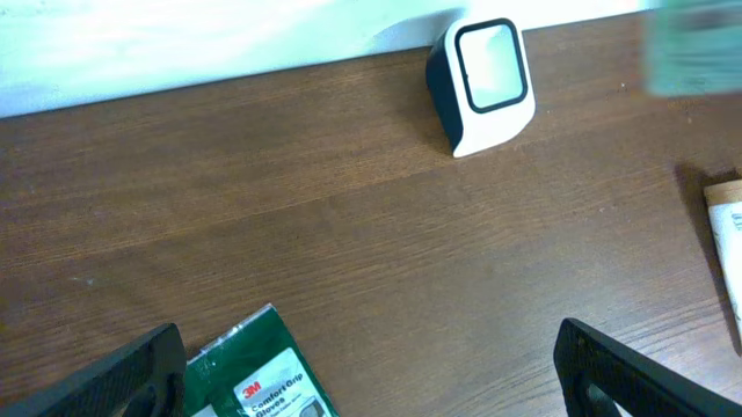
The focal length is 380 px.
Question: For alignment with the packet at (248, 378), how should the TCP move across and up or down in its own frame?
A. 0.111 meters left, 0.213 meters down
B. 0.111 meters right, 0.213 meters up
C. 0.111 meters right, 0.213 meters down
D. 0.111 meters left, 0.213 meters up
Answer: A.

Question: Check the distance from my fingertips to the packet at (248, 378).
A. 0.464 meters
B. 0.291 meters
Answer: B.

